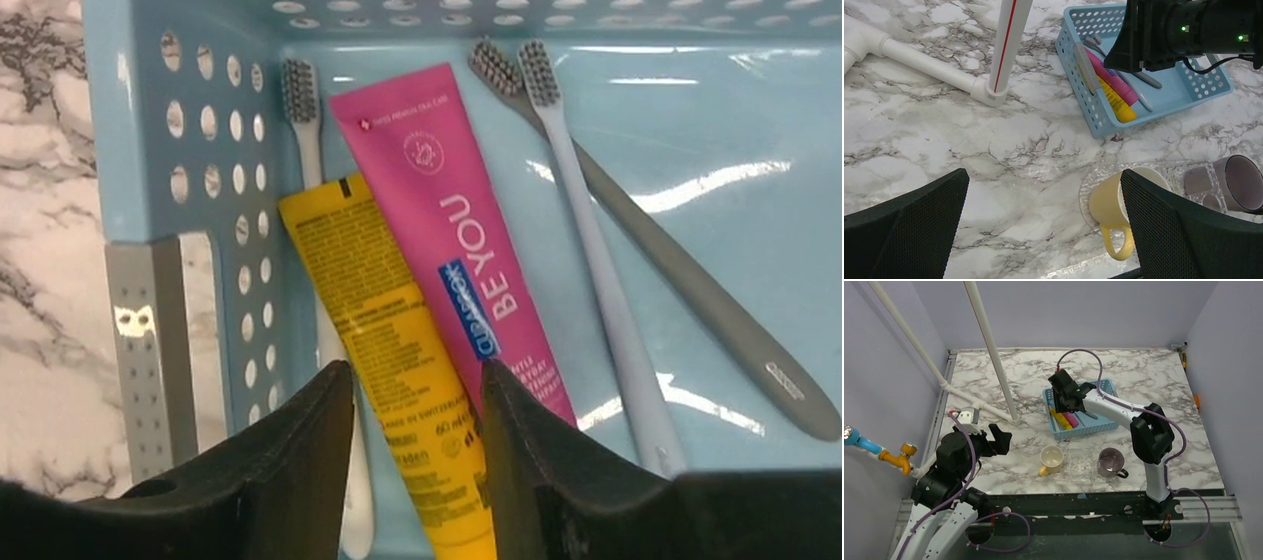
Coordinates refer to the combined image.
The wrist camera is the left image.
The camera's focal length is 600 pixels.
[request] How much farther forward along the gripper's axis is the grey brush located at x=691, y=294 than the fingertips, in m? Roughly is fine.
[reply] 0.05
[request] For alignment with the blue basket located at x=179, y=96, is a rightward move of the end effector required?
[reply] no
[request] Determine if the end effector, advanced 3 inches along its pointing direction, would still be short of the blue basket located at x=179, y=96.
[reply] no
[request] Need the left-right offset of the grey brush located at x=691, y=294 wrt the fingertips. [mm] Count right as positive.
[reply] +91
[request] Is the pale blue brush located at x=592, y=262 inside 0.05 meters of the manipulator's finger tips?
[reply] no
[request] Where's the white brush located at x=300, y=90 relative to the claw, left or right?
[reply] left
